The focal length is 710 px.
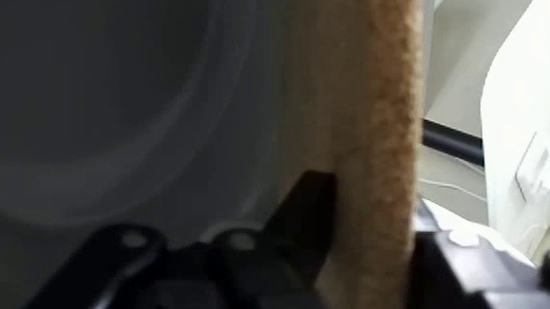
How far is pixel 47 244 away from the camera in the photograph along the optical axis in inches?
10.48

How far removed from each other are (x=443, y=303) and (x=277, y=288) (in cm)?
2.7

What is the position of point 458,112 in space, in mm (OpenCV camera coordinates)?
(533, -125, 2118)

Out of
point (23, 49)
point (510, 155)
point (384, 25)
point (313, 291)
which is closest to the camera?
point (313, 291)

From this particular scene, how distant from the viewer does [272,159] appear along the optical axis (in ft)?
1.05

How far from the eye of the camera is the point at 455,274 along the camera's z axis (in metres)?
0.12

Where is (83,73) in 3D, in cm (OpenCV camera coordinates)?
(-7.2, -3.0, 25.9)

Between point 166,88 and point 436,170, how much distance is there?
1564 millimetres

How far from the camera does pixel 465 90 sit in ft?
7.07

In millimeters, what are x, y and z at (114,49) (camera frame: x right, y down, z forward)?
(-62, -40, 267)

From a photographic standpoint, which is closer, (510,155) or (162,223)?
(162,223)

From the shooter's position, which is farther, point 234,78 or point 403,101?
point 234,78

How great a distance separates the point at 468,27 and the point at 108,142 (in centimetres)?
216.1

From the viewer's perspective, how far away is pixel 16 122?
243mm

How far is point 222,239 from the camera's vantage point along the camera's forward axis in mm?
124

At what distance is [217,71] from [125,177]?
0.205 ft

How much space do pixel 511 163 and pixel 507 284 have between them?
132.4cm

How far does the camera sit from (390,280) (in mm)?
129

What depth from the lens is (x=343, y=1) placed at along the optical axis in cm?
14.0

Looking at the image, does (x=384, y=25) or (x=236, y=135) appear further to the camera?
(x=236, y=135)

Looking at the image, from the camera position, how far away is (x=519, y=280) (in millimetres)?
116

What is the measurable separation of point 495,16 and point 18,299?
2259mm

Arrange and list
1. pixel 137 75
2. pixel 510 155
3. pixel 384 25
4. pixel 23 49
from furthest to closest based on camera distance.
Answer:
pixel 510 155
pixel 137 75
pixel 23 49
pixel 384 25
